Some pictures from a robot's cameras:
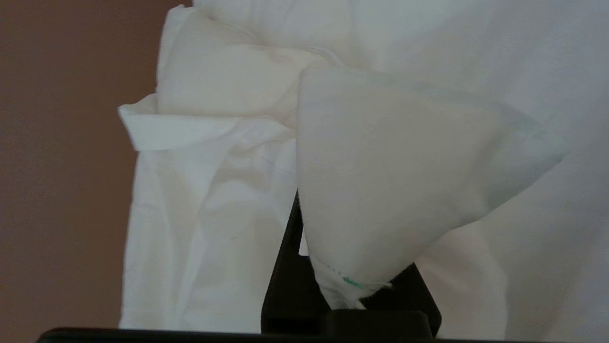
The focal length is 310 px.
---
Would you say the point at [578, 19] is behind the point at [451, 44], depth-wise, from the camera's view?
no
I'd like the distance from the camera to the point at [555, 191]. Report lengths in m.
0.154 meters
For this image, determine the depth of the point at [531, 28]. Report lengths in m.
0.189 meters
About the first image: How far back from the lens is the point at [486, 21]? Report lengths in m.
0.211 meters
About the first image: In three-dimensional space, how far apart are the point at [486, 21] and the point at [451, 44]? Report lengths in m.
0.024 meters
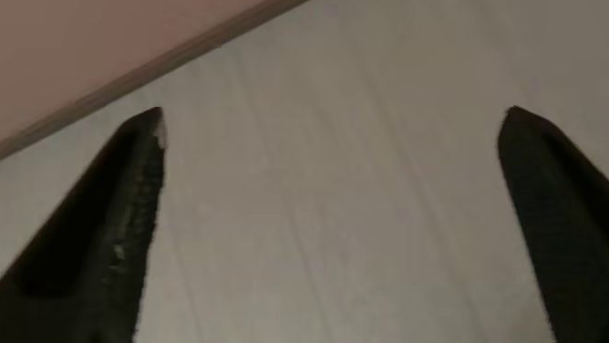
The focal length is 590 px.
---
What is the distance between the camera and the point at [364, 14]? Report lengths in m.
0.962 meters
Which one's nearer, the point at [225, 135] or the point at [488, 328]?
the point at [488, 328]
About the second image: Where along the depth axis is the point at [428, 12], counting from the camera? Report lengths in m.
0.928 meters
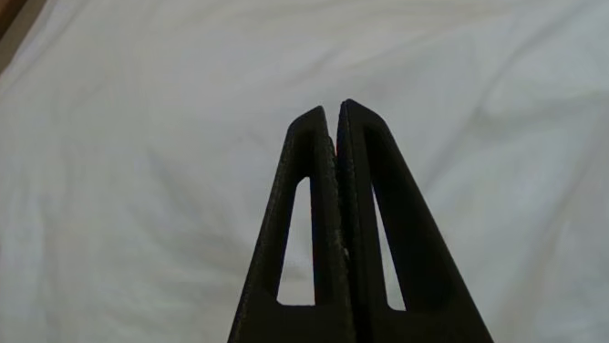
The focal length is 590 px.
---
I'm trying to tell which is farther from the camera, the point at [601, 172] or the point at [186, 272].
the point at [186, 272]
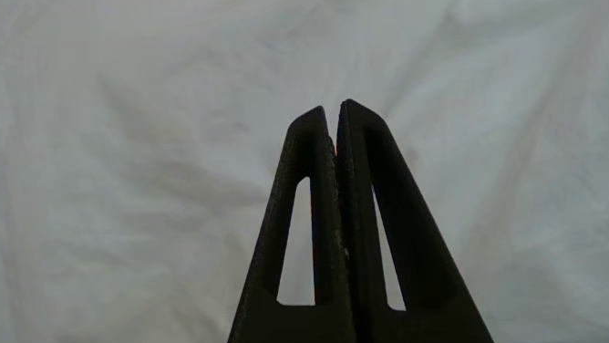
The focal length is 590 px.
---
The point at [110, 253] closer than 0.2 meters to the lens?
no
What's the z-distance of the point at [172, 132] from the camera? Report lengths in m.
0.295 meters
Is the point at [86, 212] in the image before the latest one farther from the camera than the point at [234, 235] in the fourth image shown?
yes
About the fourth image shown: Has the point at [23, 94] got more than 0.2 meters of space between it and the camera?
yes
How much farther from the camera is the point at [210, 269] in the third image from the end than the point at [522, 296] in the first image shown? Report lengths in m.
0.764 meters
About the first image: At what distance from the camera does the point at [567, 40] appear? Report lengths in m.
0.173 meters
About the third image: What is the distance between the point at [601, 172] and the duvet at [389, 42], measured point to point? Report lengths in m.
0.120 meters
